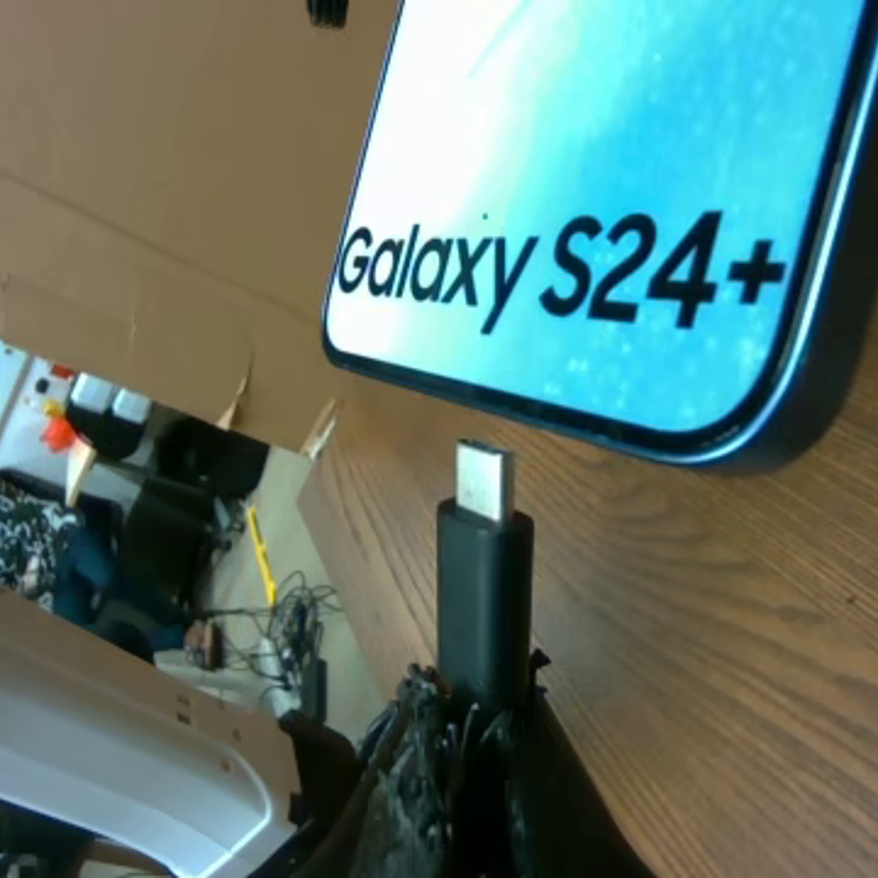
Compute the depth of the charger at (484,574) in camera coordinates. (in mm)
About 85 millimetres from the camera.
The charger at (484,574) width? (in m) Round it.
Approximately 0.01 metres.
